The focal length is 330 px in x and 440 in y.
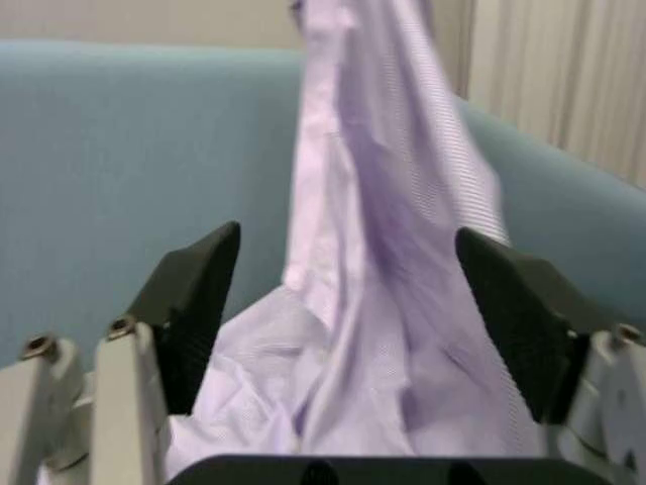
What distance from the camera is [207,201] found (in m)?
0.590

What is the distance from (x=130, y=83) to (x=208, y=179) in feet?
0.523

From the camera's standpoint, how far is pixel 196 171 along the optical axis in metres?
0.571

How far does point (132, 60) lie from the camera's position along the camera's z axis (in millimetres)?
488

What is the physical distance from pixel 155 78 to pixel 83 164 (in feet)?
0.470

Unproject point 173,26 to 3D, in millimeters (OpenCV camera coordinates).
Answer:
(-282, -312, 623)

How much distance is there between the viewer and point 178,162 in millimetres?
550

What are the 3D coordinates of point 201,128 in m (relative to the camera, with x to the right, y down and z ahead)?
(-0.205, -0.149, 0.562)

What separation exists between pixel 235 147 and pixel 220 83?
85 mm

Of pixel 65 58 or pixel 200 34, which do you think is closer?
pixel 65 58

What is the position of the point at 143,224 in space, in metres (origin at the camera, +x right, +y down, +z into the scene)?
(-0.289, -0.024, 0.534)

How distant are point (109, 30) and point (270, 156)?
0.316 metres

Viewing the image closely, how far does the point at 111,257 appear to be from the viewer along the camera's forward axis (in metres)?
0.514

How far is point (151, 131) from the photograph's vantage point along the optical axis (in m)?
0.518

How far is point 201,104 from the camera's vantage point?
1.821ft

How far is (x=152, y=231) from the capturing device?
544 millimetres

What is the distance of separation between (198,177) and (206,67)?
140mm

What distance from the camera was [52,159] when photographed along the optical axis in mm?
452

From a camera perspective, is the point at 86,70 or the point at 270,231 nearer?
the point at 86,70

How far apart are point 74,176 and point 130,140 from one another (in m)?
0.085

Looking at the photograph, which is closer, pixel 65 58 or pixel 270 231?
pixel 65 58
